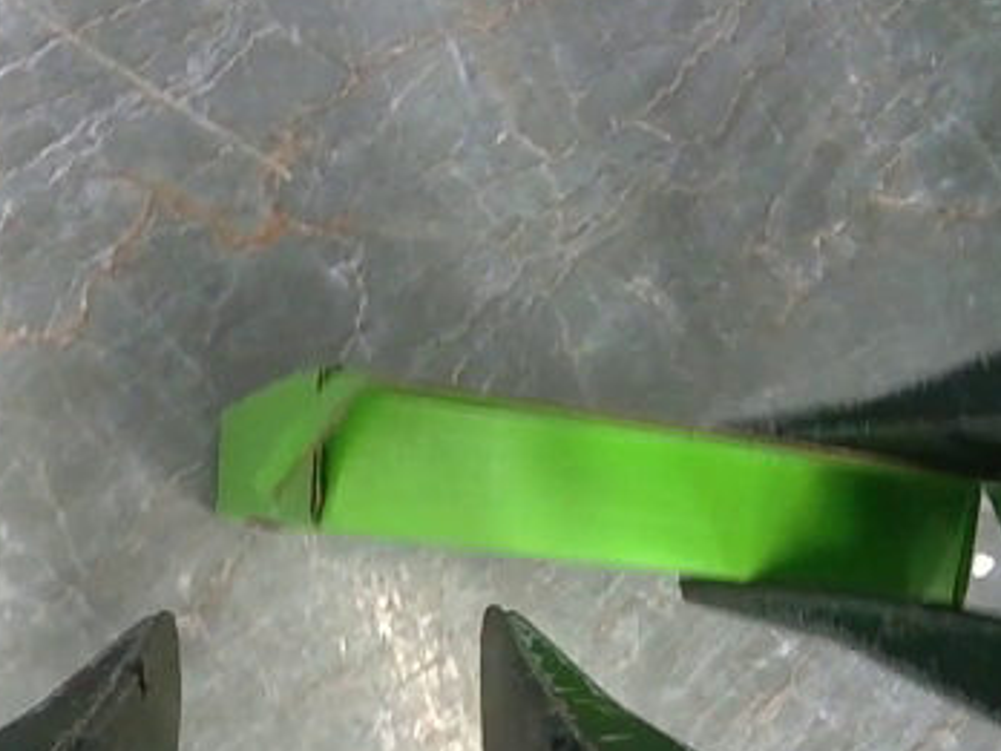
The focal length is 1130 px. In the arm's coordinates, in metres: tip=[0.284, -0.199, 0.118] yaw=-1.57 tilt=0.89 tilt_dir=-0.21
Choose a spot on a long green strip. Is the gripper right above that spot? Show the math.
Long green strip: at (335, 447)
Spot straight below the gripper: (214, 579)
Gap right in the picture ≈ 0.007 m
Gap up in the picture ≈ 0.026 m
Picture right, in the arm's axes = (cos(yaw), sin(yaw)) = (cos(-1.57), sin(-1.57)) = (0.001, -1.000)
Picture up, in the arm's axes = (-sin(yaw), cos(yaw)) = (1.000, 0.001)
Move = gap right × picture right + gap up × picture up = 0.007 × (0.001, -1.000) + 0.026 × (1.000, 0.001) = (0.026, -0.007) m
Goal = tip + move = (0.284, -0.199) + (0.026, -0.007) = (0.310, -0.206) m
Distance to move = √(0.026² + (-0.007)²) = 0.027 m
Lined up (within 0.02 m)? 0.027 ≥ 0.02, so no
